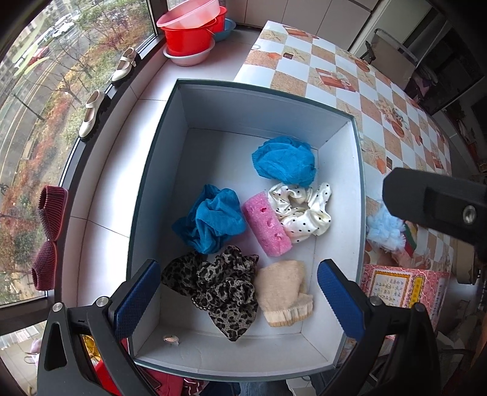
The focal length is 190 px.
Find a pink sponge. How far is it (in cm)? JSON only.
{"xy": [266, 227], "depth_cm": 19.0}
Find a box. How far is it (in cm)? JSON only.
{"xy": [357, 189], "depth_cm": 16.0}
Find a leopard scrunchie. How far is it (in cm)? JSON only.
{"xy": [218, 282], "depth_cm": 17.6}
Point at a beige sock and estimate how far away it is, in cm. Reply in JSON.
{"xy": [285, 289], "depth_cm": 18.4}
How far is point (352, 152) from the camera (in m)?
0.171
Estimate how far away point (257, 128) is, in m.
0.229
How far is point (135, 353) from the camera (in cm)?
11.5
